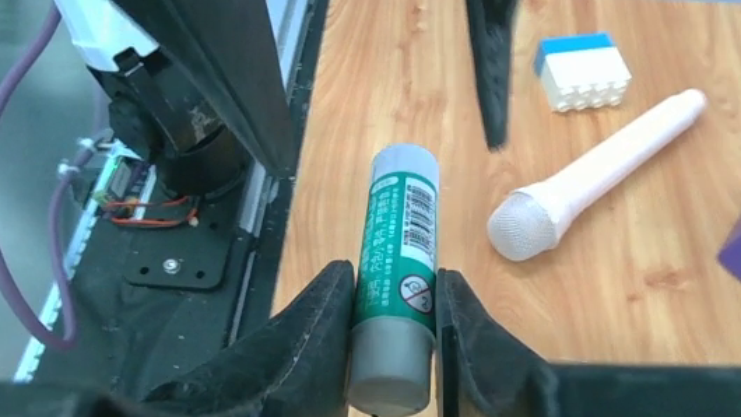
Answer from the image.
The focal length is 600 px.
**what depth is the green glue stick at (393,335) at
Give it in millimeters.**
124

**What's the minimum gripper opening that fits around the white-and-blue block at (579,66)? Give it in millimeters.**
73

**The green glue stick at (393,335) from the white-and-blue block at (579,66), distance? Give it in millimeters.**
442

